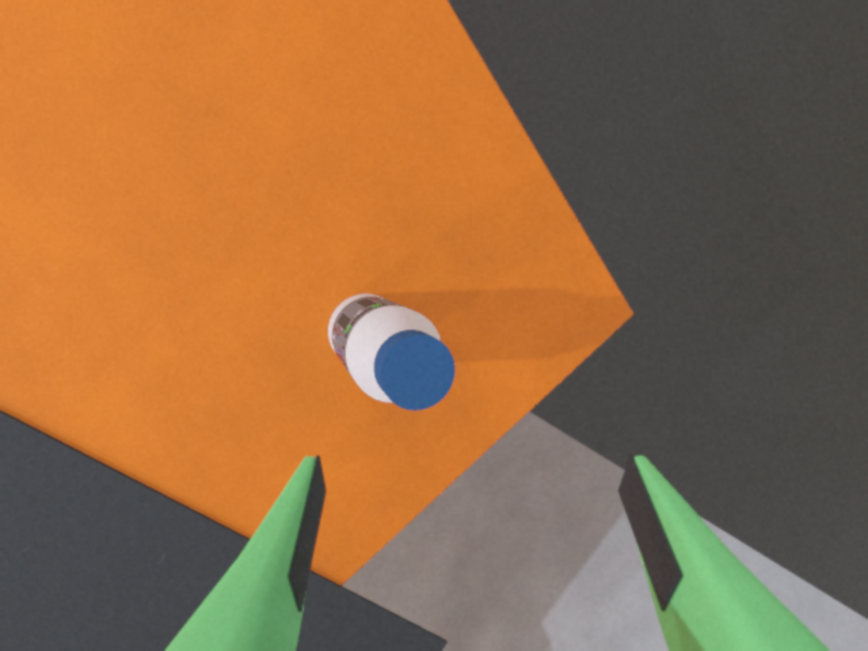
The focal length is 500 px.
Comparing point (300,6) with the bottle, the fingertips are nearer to the bottle.
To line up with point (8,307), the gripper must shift left.
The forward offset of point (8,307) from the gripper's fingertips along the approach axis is 12.0 cm.
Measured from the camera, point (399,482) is 31.3 cm away.
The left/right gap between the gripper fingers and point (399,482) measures 3.0 cm to the left.
